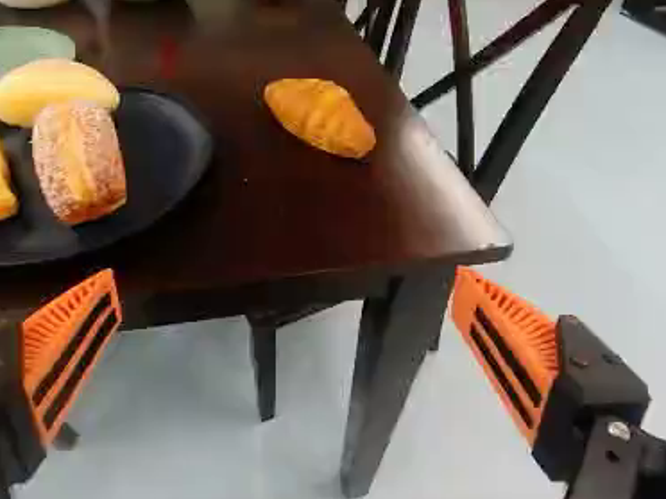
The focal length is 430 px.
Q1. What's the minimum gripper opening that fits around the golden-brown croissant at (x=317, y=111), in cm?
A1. 6.0 cm

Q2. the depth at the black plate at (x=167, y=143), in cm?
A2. 41.6 cm

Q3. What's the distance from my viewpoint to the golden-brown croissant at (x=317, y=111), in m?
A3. 0.400 m

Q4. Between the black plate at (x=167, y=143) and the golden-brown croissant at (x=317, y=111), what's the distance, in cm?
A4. 14.8 cm

